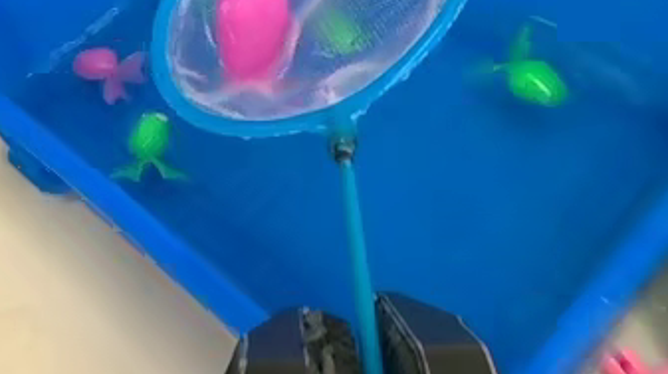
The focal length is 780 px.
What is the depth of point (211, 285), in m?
0.227
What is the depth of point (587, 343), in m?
0.192
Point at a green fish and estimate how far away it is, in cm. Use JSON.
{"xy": [151, 133], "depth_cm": 33.2}
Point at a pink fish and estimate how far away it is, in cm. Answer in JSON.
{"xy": [98, 64], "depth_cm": 36.3}
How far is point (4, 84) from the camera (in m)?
0.351
